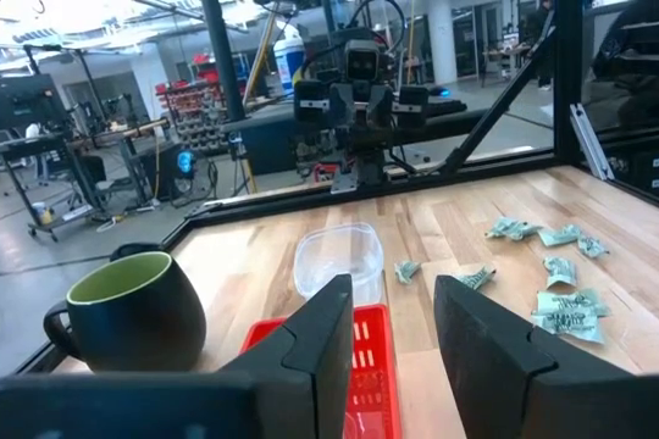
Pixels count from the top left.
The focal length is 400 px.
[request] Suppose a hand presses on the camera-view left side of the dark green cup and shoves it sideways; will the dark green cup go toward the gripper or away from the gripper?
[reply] toward the gripper
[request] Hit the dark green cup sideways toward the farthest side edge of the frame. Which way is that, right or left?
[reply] right
